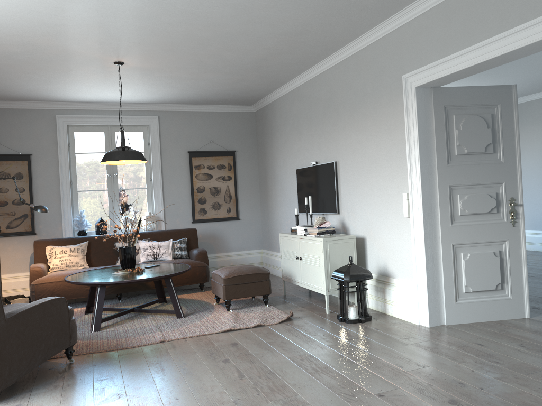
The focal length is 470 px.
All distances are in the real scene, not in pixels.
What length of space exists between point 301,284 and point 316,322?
84 centimetres

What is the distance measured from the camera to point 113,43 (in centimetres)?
444

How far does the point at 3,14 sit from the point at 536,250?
335 inches

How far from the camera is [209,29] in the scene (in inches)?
167

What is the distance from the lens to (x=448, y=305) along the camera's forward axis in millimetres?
4063

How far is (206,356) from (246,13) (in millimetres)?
2792

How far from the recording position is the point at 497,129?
4.13m

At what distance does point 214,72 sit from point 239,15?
1.74 metres

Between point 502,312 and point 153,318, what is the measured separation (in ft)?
11.0

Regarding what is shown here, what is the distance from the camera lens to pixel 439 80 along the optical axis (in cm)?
383

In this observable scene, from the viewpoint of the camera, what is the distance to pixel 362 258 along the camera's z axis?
498cm

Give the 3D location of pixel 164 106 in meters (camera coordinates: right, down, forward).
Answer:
(-1.64, -1.45, 7.26)

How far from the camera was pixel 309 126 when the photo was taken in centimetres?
598

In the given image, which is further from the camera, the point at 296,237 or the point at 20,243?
the point at 20,243

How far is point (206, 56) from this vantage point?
499cm

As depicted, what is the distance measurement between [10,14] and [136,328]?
2916 millimetres

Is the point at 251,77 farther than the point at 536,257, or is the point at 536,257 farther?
the point at 536,257

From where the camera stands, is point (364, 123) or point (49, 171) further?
point (49, 171)

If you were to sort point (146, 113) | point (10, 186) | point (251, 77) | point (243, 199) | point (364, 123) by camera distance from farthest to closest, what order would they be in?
point (243, 199), point (146, 113), point (10, 186), point (251, 77), point (364, 123)

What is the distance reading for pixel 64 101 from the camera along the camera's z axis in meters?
6.69

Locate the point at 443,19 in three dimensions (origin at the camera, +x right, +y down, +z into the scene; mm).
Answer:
(1356, -1420, 3695)

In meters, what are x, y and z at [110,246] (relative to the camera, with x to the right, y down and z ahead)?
(-2.17, 0.63, 6.37)

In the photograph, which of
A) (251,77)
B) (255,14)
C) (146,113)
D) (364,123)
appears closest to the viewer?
(255,14)
